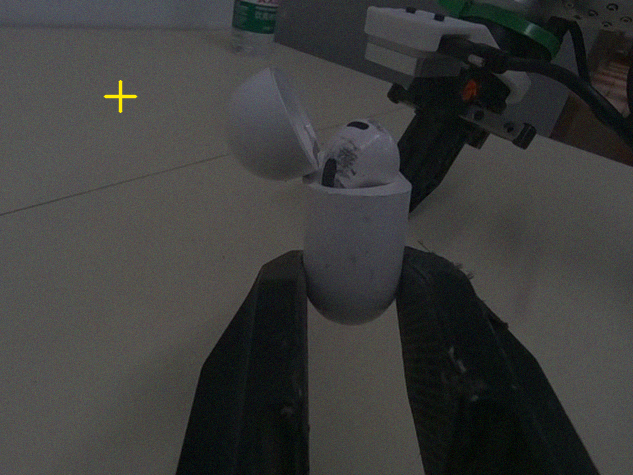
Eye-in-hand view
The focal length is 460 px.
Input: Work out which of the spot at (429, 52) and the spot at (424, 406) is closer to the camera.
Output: The nearer one is the spot at (424, 406).
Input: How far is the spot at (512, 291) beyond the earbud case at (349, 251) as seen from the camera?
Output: The spot at (512, 291) is 19.0 cm farther back.
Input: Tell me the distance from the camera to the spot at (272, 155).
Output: 8.3 cm.
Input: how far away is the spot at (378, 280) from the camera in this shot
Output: Looks like 8.6 cm.
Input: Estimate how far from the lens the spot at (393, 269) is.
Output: The camera is 8.7 cm from the spot at (393, 269).
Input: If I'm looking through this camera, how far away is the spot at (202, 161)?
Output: The depth is 33.2 cm.
